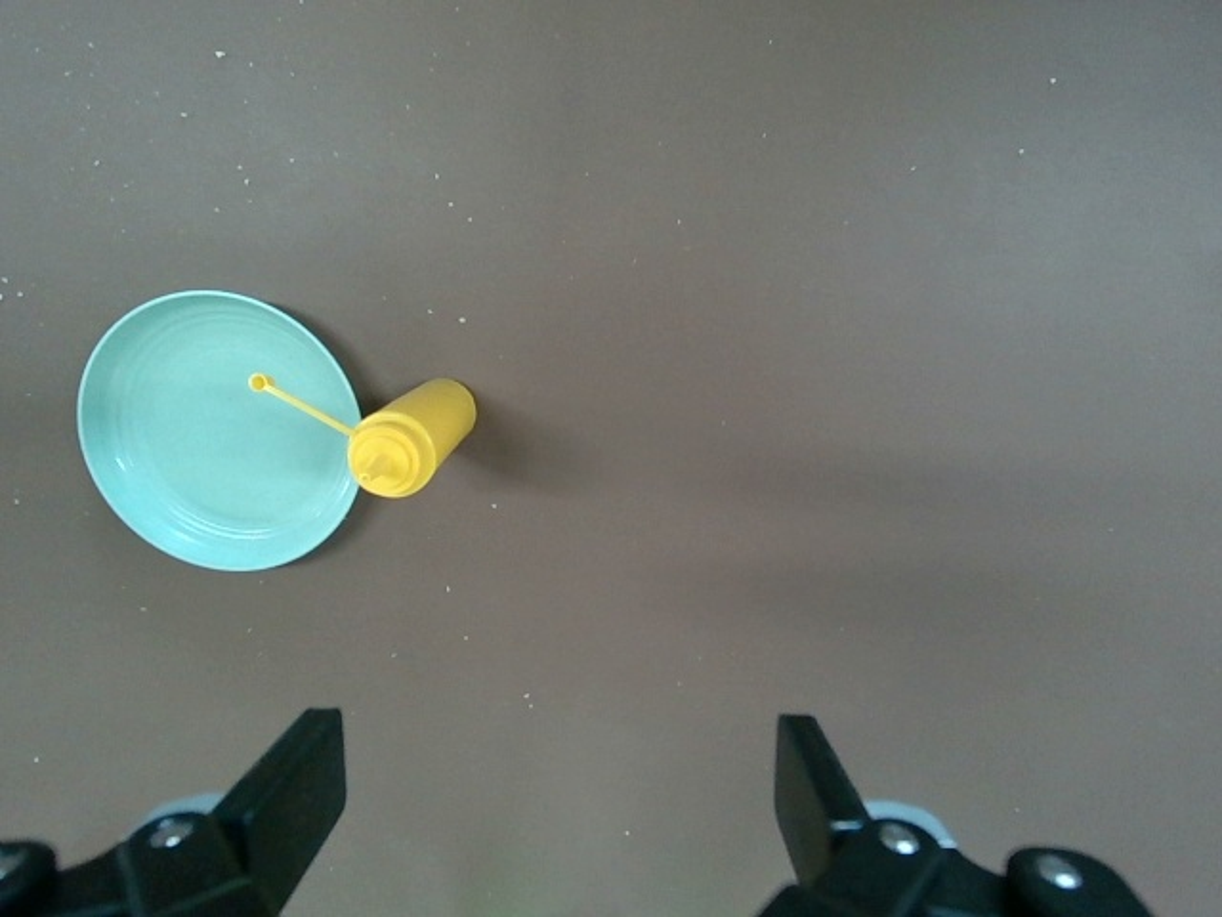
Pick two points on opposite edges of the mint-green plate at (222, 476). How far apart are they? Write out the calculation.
Real size ≈ 19.6 cm
Opposite edges: (218, 293), (218, 568)
Size in the image = 568 − 293 = 275 px
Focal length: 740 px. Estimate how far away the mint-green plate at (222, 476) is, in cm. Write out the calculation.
Depth = focal length × real size / size in the image = 740 × 19.6 / 275 = 52.7 cm
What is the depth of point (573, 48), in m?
0.48
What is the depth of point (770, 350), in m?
0.52
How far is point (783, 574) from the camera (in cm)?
56.1
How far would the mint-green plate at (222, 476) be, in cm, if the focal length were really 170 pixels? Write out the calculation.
Depth = focal length × real size / size in the image = 170 × 19.6 / 275 = 12.1 cm
